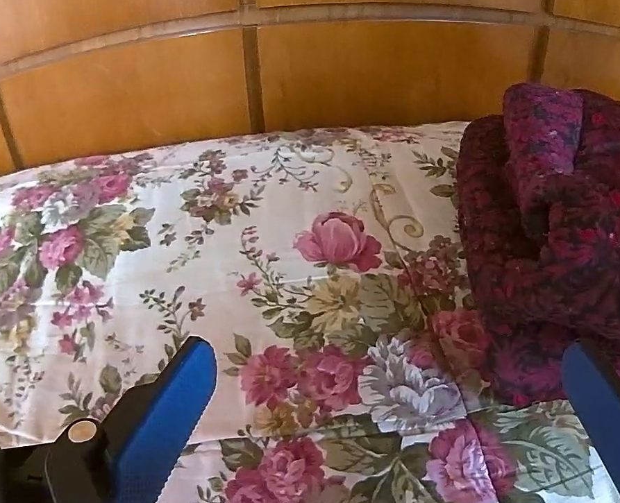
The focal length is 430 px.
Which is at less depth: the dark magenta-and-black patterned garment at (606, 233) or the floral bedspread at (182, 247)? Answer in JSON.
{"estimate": "dark magenta-and-black patterned garment"}
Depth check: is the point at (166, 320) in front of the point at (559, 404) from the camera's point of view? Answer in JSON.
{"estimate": false}
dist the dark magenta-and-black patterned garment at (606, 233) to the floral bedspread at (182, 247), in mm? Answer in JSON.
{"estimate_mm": 305}
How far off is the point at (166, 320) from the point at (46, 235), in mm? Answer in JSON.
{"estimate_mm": 198}
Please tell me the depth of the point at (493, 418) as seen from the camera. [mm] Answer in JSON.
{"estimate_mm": 209}
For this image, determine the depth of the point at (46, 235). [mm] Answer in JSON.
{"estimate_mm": 377}
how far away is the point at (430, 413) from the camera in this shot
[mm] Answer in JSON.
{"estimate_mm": 218}
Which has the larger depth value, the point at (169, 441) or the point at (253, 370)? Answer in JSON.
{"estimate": "point at (253, 370)"}
